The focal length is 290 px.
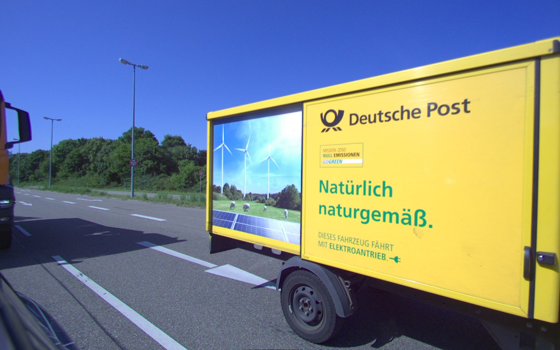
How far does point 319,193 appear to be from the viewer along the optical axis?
8.23 ft

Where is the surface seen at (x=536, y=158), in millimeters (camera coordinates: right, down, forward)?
(1424, -82, 1588)

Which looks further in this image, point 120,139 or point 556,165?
point 120,139

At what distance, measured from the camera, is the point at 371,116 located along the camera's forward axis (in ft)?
7.28

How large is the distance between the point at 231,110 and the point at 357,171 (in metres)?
1.66

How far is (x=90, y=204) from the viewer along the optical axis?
18677mm

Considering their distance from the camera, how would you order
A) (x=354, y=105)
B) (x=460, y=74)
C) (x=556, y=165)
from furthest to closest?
1. (x=354, y=105)
2. (x=460, y=74)
3. (x=556, y=165)

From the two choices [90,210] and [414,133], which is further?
[90,210]

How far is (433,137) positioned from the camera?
1929 millimetres

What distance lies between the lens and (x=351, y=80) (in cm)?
229

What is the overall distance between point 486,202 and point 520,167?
25 cm

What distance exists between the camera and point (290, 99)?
2706 mm

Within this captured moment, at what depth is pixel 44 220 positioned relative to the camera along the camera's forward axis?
11.2 m

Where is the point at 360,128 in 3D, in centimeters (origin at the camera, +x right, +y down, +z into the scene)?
(67, -35, 229)

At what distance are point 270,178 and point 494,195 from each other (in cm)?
186

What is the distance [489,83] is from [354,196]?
1.10 metres

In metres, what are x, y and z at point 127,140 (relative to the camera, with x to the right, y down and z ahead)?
(-29.59, -6.50, 58.07)

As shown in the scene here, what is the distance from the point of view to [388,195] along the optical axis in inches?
83.9

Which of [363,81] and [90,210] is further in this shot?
[90,210]

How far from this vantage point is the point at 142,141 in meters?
53.9

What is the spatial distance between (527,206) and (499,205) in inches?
4.7

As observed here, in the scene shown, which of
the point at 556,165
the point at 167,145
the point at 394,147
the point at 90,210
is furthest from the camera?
the point at 167,145

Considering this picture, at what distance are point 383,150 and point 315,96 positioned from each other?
0.75 meters
